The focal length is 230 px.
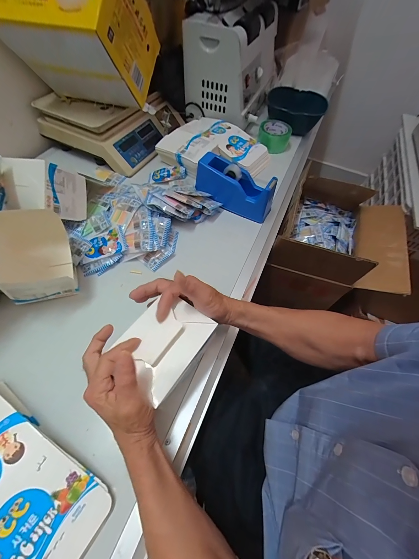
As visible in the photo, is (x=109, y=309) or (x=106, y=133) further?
(x=106, y=133)

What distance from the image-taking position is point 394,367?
248 mm

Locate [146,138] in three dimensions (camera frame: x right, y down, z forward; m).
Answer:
(-0.195, -0.438, 0.701)

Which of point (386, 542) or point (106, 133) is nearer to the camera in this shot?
point (386, 542)

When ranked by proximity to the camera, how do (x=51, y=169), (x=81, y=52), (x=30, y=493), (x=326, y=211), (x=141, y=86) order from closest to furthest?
(x=30, y=493), (x=51, y=169), (x=81, y=52), (x=141, y=86), (x=326, y=211)

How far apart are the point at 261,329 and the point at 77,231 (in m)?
0.450

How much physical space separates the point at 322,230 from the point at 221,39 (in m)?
0.611

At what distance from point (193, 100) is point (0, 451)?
0.965 meters

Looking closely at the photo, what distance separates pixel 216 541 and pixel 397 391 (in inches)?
9.83

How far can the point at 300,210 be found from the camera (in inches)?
32.96

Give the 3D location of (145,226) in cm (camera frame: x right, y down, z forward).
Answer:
(-14.0, -11.6, 48.9)

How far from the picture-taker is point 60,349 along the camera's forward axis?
40.7 cm

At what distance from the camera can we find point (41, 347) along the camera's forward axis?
39.9 cm

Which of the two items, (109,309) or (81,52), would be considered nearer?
(109,309)

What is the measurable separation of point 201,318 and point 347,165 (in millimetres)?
2357

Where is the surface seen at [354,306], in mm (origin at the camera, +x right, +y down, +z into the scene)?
(488, 90, 760)

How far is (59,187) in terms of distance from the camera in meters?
0.458

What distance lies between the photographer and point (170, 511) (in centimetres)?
24.1

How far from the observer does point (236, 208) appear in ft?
1.903

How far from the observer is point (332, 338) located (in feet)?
1.107

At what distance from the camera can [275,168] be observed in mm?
756

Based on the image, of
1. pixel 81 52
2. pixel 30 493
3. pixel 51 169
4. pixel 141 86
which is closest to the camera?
pixel 30 493

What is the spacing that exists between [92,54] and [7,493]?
2.605 ft
